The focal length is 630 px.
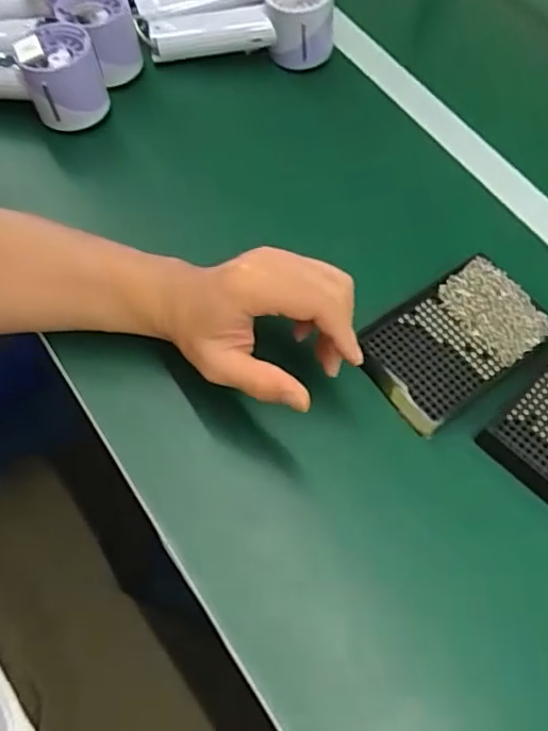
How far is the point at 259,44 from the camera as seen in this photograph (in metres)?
0.61

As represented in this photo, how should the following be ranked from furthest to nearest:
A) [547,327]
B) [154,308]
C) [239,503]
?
[239,503]
[547,327]
[154,308]

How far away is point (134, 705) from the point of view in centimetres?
52.0

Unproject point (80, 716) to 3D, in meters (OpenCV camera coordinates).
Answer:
(-0.160, 0.291, 0.514)

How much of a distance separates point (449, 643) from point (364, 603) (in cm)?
7.4

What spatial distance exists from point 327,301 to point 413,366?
0.11 metres

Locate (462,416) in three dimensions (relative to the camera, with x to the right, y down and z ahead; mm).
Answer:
(135, 37, 453)

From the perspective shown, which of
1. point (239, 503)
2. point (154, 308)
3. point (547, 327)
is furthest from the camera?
point (239, 503)

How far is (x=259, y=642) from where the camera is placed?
53.7 centimetres

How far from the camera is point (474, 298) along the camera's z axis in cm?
48.6

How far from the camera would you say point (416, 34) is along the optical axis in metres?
1.04

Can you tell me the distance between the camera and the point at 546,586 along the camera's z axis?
493mm

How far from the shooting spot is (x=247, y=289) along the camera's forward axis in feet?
1.26

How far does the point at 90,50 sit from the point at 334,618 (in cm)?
52.5

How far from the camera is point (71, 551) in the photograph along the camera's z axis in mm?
547

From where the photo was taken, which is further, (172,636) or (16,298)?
(172,636)

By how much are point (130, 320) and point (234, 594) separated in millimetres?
259

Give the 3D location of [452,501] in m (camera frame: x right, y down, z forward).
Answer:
(0.143, 0.109, 0.502)

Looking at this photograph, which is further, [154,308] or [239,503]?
[239,503]

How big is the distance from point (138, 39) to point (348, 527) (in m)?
0.47

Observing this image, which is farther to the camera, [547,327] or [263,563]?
[263,563]

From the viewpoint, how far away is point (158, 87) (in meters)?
0.60

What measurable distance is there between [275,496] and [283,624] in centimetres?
11.5
